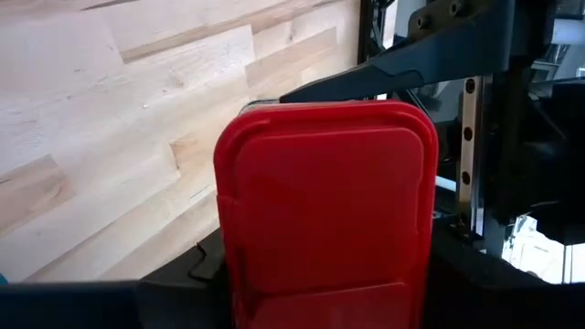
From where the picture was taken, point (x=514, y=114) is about 108 millimeters away.
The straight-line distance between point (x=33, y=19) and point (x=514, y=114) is 282 millimeters.
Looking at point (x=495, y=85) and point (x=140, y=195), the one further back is point (x=140, y=195).
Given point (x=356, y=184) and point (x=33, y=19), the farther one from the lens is point (x=33, y=19).
